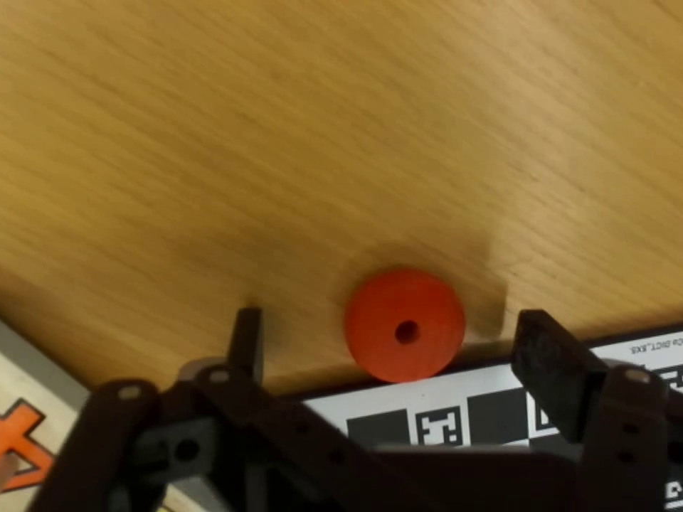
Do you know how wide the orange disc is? 1.4 inches.
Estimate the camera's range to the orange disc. 6.1 inches.
